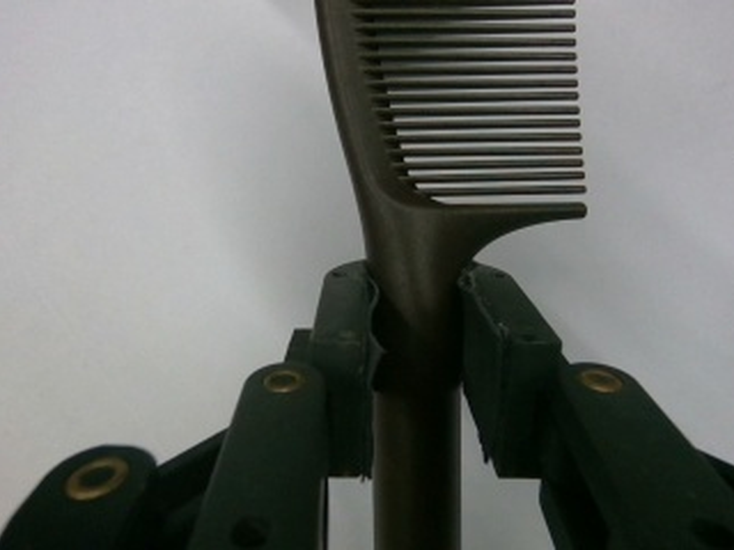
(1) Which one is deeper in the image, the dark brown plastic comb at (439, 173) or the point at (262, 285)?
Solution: Looks like the point at (262, 285).
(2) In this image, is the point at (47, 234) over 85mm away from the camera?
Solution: Yes.
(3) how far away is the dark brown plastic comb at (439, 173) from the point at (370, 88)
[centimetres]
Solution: Looks like 1.9cm.
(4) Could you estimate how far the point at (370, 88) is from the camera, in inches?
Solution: About 3.4in.
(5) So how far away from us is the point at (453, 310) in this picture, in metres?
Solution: 0.090m or so.
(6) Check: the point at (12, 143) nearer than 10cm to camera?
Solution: No.
